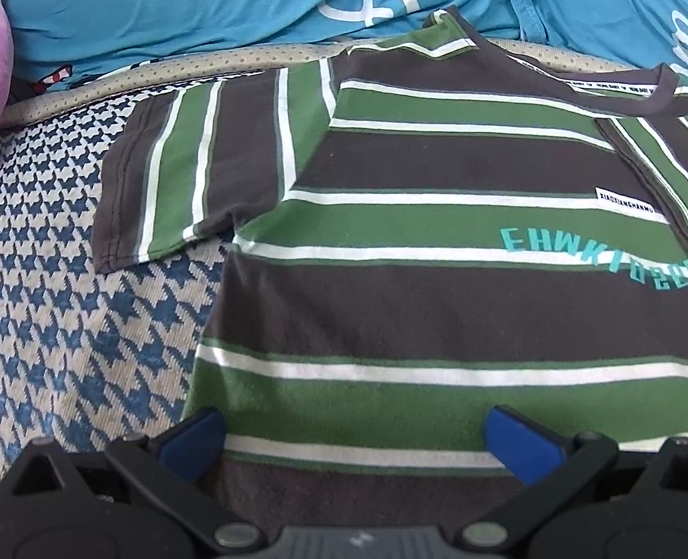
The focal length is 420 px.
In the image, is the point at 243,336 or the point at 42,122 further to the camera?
the point at 42,122

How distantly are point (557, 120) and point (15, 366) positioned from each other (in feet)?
1.113

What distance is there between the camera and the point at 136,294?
0.612ft

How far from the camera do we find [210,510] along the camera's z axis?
0.215ft

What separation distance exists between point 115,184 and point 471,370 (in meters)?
0.211

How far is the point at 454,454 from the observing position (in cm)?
13.4

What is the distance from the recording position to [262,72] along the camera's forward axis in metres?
0.281

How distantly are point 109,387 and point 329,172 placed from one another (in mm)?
146

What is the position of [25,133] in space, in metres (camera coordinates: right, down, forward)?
(-0.313, -0.150, 0.304)

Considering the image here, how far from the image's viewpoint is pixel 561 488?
67 millimetres

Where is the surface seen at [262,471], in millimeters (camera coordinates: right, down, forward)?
(-29, 67, 135)

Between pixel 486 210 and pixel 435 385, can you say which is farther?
pixel 486 210

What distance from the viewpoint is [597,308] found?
155mm

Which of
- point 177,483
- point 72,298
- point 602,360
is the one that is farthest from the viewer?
point 72,298

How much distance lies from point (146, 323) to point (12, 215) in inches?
7.17

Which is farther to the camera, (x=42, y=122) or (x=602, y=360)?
(x=42, y=122)

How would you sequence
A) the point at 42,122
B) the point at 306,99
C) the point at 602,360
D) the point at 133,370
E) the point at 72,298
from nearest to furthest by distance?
the point at 602,360 < the point at 133,370 < the point at 72,298 < the point at 306,99 < the point at 42,122

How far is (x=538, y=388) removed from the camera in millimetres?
142

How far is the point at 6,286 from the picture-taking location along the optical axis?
8.05 inches

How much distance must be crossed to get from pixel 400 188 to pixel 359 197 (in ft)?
0.067

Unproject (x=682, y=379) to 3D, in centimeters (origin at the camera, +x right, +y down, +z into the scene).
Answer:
(14.5, 4.0, 13.2)

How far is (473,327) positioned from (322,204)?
0.089m

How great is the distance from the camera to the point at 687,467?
0.066 meters
